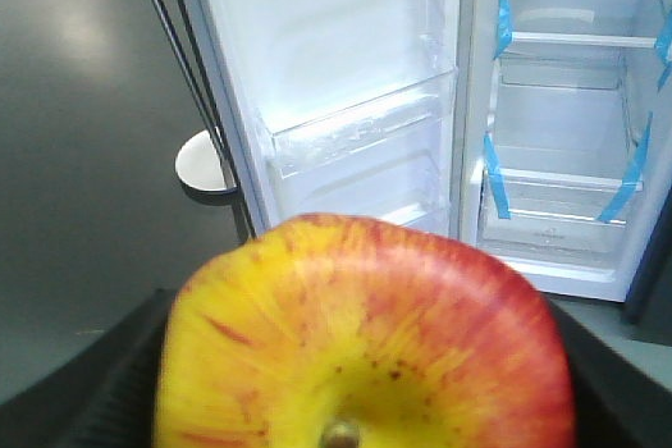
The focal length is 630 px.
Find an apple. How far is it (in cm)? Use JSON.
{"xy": [364, 365], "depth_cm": 8.8}
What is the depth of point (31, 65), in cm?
235.1
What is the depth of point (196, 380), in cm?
8.5
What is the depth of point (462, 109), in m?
1.002
